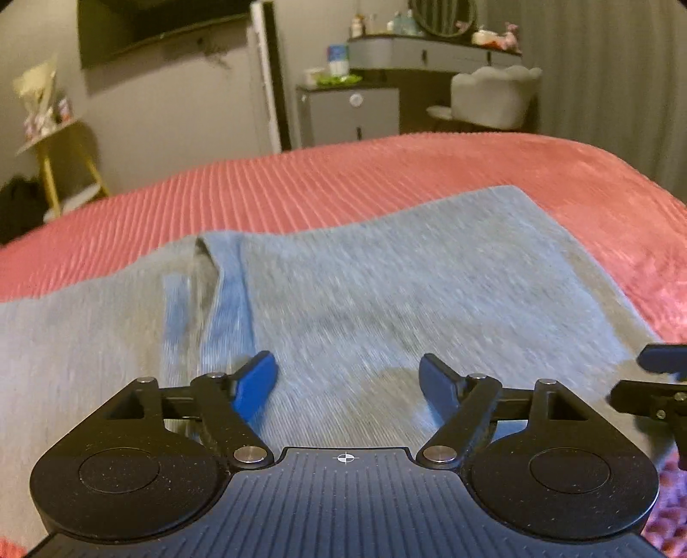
1. What is the distance between the camera and pixel (339, 91)?
[A] 50 inches
[B] 108 inches
[C] 23 inches
A
2. Is the distance from the camera to pixel (167, 111) greater than the distance to pixel (554, 104)?
[A] No
[B] Yes
B
3. In this picture, how far from the camera is pixel (585, 176)?
[A] 11 inches
[B] 18 inches
B
